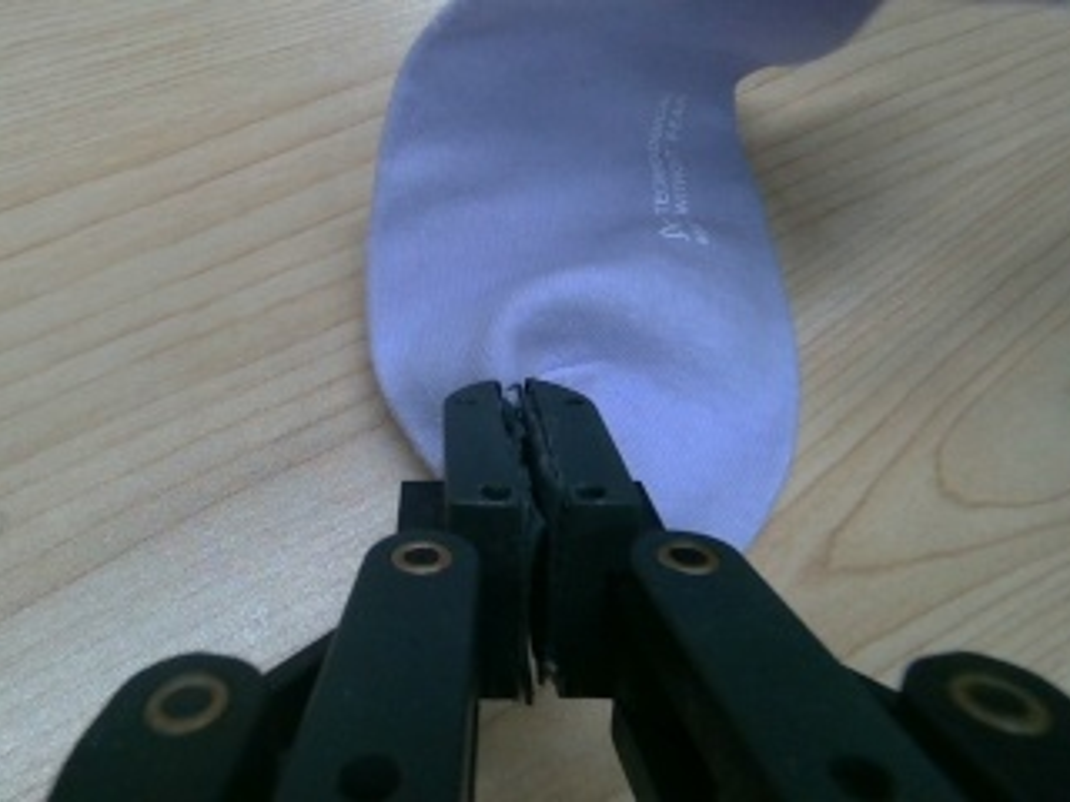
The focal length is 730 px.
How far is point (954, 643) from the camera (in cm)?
11.6
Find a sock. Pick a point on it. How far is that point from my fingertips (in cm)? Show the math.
Where the fingertips would meet: pixel (500, 449), depth ≈ 11.4 cm
Sock: pixel (573, 262), depth ≈ 11.9 cm
Ahead = object depth - fingertip depth = 11.9 - 11.4 = 0.5 cm
Right of the fingertips ≈ 1.2 cm
Down from the fingertips ≈ -3.0 cm
Straight-line distance = √(ahead² + right² + down²) = √(0.5² + 1.2² + (-3.0)²) = 3.3 cm
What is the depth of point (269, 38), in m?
0.164
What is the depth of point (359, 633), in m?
0.062
